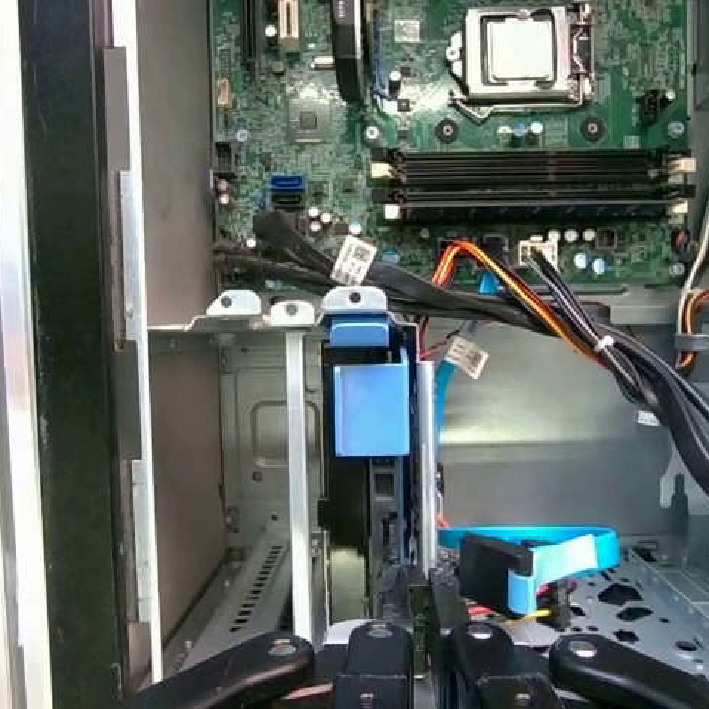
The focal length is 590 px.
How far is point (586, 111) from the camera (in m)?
0.301
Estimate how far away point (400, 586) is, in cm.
15.5
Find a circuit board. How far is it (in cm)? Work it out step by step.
Location: (280, 107)
Edges: (216, 143), (687, 143)
Apparent size = 687 - 216 = 471 px
Physical size ≈ 24.2 cm
Distance from the camera = focal length · physical size / apparent size = 590 · 24.2 / 471 = 30.3 cm
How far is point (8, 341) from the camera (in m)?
0.321
